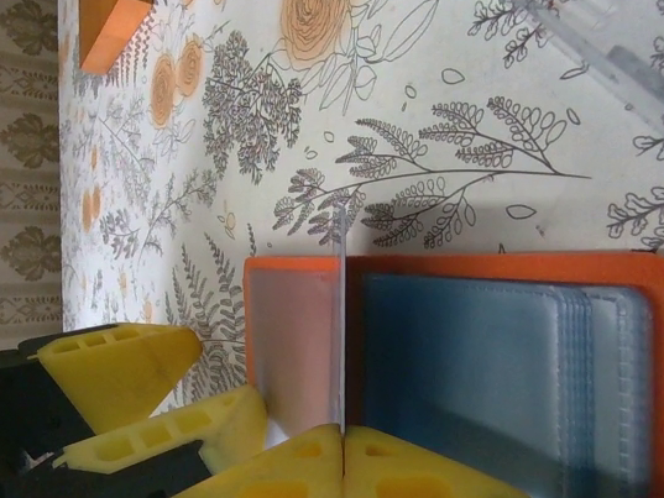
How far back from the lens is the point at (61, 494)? 11.9 cm.
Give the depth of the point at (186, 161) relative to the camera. 24.7 cm.
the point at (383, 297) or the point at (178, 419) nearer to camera The point at (383, 297).
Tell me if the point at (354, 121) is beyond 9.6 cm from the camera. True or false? True.
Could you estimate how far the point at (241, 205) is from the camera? 19.8 cm.
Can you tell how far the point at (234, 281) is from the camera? 20.3 cm.
